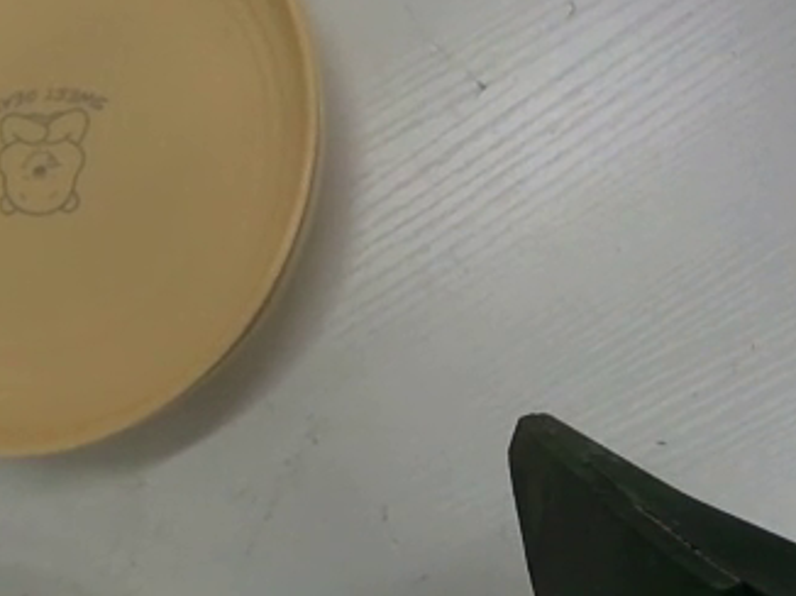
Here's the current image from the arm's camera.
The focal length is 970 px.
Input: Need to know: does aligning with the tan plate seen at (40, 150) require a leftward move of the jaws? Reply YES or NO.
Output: YES
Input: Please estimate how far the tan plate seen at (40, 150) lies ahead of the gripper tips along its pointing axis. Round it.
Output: 7 in
